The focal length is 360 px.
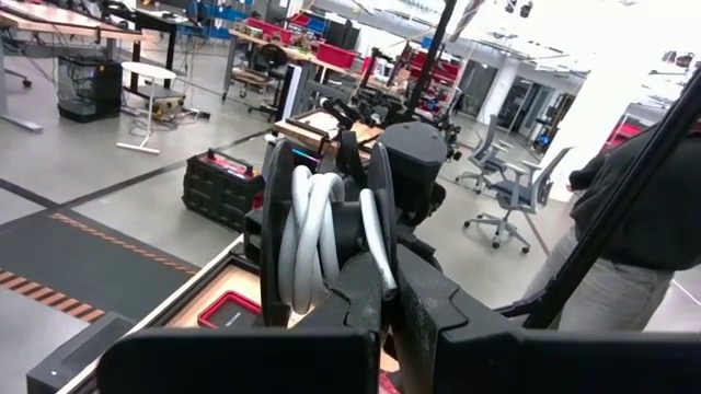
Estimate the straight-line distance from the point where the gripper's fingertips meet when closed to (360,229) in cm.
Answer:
1.3

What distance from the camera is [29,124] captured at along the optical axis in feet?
9.888

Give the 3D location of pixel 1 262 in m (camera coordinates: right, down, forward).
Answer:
(-1.731, 0.307, 1.731)

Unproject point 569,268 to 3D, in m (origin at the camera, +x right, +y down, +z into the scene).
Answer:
(0.466, 0.148, 0.757)

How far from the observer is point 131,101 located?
13.503ft

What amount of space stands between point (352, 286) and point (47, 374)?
1.118m

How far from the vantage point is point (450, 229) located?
379.0 centimetres

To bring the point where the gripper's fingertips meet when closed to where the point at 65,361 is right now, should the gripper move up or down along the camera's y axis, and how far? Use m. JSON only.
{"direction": "down", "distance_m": 0.385}

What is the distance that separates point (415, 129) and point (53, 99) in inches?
188.01

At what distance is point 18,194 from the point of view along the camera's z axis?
87.36 inches

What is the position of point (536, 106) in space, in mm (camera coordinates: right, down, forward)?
(2770, -1408, 5317)

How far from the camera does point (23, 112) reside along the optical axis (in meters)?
3.237

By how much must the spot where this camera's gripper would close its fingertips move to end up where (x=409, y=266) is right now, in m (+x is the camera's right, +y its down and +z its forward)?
(0.004, -0.003, -0.022)

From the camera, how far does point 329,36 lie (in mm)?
5299

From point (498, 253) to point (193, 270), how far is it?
2891 millimetres

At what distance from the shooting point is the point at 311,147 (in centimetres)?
249.7

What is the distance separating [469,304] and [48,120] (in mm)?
4327

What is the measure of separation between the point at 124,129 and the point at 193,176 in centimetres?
167.9

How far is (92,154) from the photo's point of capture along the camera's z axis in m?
2.953

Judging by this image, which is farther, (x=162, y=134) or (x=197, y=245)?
(x=162, y=134)

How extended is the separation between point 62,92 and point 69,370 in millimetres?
3688

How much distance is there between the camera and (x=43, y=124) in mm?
3164

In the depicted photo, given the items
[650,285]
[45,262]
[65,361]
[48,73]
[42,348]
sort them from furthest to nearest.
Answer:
[48,73]
[45,262]
[42,348]
[650,285]
[65,361]

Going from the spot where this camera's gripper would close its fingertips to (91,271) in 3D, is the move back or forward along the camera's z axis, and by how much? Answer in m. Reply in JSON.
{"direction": "forward", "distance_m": 1.732}

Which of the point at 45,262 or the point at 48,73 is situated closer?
the point at 45,262

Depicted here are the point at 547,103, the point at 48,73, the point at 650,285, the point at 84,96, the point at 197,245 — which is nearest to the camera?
the point at 650,285
